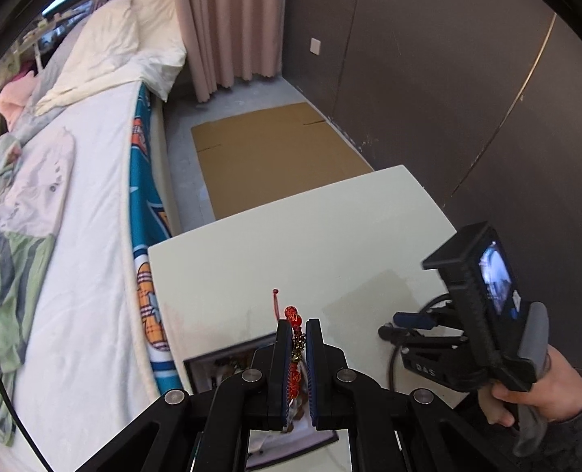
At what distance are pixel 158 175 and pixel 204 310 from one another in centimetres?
52.3

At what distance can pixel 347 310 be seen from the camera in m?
0.278

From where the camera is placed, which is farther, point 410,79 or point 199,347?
point 410,79

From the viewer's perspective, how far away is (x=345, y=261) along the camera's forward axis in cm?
31.2

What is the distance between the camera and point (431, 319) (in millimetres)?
221

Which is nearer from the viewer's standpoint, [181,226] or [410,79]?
[410,79]

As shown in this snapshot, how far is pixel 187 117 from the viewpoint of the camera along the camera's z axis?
48.69 inches

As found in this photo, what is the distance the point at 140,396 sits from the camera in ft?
0.661

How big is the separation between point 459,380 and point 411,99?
86.5 centimetres

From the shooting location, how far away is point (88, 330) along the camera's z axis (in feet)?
0.764

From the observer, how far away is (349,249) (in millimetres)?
321

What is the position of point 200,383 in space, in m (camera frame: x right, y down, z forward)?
(-0.086, 0.136, 0.193)

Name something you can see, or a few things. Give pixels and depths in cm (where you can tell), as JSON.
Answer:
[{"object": "bed", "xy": [84, 224], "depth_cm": 32.1}, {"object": "dark wall", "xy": [457, 102], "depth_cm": 53.4}, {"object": "red beaded bracelet", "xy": [294, 315]}, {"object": "open black jewellery box", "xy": [197, 370], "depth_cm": 19.8}]

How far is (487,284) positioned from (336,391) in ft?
0.418

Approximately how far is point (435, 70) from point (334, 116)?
0.676 m

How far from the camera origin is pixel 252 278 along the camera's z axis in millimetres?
293

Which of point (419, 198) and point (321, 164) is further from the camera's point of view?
point (321, 164)

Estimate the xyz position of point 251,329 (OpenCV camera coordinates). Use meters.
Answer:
(-0.045, 0.102, 0.261)
